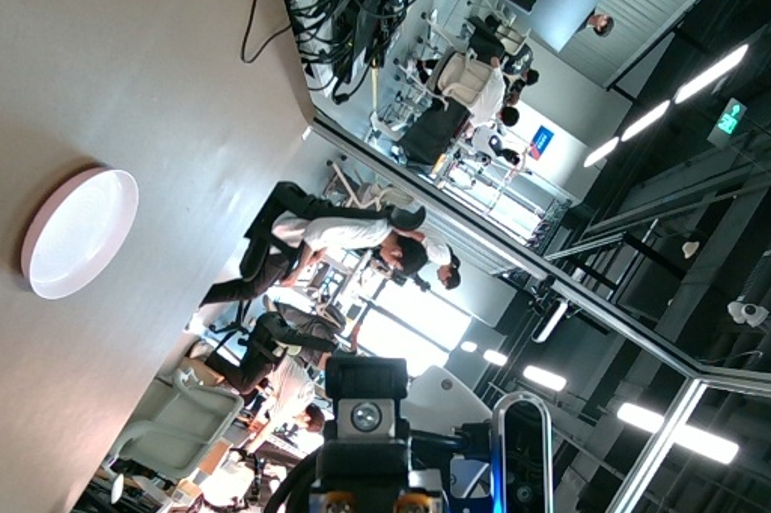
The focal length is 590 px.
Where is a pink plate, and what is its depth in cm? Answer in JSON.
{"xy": [77, 232], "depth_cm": 70.8}
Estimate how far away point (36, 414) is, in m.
0.921
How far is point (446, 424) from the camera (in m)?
0.363
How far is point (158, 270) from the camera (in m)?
1.058
